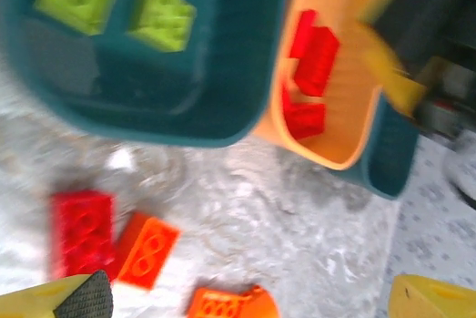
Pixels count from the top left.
If this photo were mirrored top-to-bottom, would the lime green brick at [163, 22] appear on the right or left of the untouched red lego at [83, 248]? right
Would a person facing the camera need to reach to their left to get the untouched red lego at [83, 248]? no
